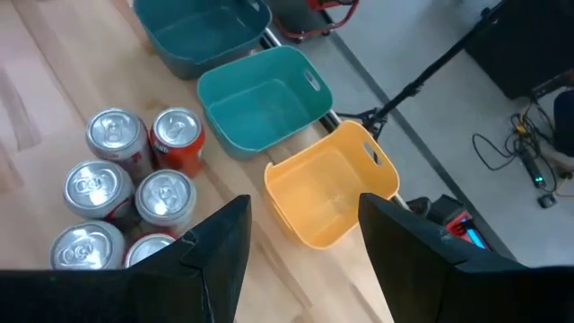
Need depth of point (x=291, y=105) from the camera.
about 55.6 cm
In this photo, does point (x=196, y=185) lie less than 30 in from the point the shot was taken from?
yep
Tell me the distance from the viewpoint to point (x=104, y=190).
about 30.3 cm
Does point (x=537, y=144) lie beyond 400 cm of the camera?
nope
